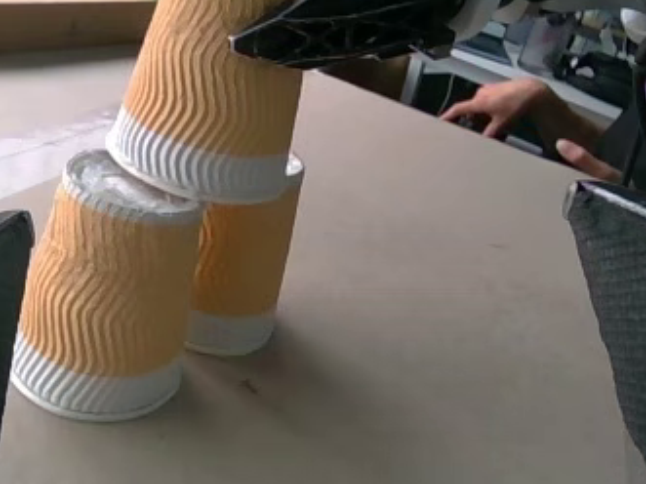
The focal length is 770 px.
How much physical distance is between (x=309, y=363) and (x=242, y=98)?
0.137 m

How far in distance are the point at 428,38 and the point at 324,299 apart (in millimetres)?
161

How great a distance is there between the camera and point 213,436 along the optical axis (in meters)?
0.289

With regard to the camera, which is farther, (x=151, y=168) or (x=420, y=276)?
(x=420, y=276)

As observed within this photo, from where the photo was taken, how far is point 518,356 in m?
0.419

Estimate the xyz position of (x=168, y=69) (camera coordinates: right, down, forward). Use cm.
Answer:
(-5.4, -6.1, 26.3)

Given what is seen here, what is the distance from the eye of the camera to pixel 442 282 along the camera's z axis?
471mm

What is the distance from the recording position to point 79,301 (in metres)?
0.254

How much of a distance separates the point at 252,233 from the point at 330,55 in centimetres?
8.5

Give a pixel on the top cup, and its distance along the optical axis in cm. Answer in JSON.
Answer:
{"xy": [207, 71], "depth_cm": 26.0}

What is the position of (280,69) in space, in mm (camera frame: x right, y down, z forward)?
(-15, -61, 269)

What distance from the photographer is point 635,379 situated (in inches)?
3.36

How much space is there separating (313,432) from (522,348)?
0.160m

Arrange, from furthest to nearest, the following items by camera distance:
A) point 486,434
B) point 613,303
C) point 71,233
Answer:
point 486,434, point 71,233, point 613,303

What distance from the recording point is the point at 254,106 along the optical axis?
0.885 feet

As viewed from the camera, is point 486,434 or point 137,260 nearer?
point 137,260

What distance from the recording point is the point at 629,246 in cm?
9.0

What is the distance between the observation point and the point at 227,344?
33.1 cm
